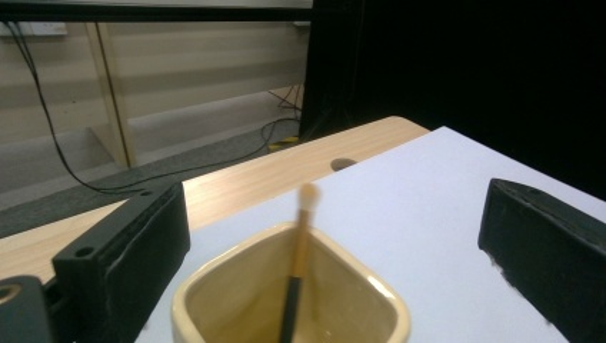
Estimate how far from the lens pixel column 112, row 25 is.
105.6 centimeters

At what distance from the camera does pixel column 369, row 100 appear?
139.1 centimeters

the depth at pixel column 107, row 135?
127.3 centimeters

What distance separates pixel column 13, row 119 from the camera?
97.8 centimeters

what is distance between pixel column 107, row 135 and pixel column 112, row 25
44.1 centimeters

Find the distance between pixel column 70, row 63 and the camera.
101.6 centimeters

